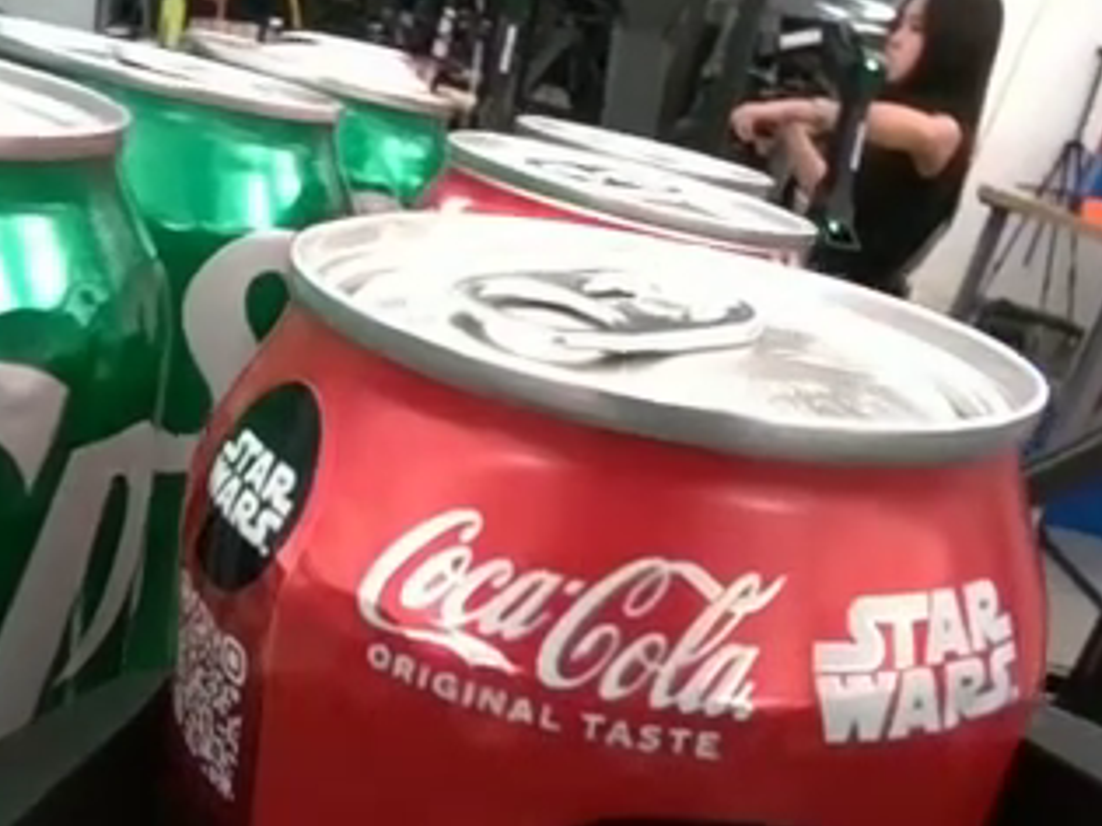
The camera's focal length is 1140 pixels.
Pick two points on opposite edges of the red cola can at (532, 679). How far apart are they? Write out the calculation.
True span ≈ 6.1 cm
Opposite edges: (177, 675), (1038, 686)
Apparent span = sqrt((1038 - 177)^2 + (686 - 675)^2) = 861 px
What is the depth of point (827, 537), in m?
0.07
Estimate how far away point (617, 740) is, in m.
0.07
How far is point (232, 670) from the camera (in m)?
0.08
